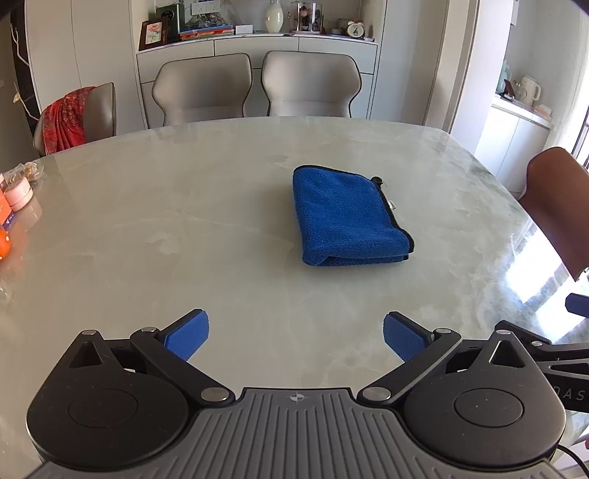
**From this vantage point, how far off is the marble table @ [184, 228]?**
Around 0.386m.

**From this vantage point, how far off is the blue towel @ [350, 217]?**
Around 0.370m.

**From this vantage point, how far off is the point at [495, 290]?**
Around 0.334m.

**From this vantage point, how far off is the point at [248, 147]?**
Around 0.567m.

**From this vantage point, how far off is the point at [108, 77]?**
Around 0.992m.

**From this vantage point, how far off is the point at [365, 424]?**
Around 0.048m.

